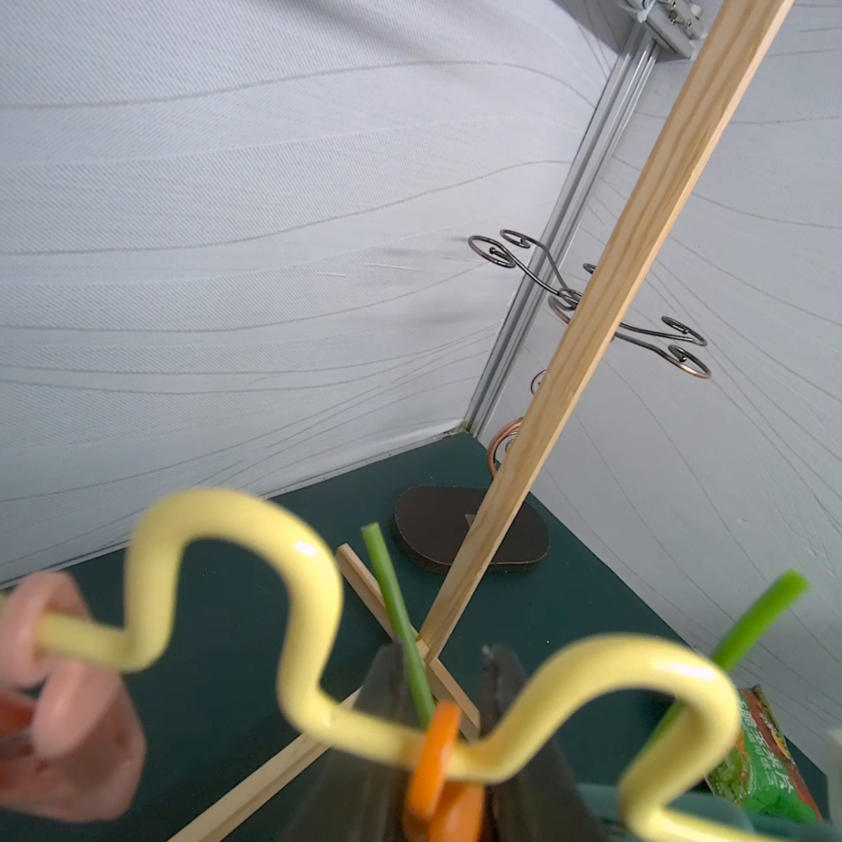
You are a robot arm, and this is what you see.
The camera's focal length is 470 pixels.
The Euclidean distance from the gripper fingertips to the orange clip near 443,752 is 0.03 m.
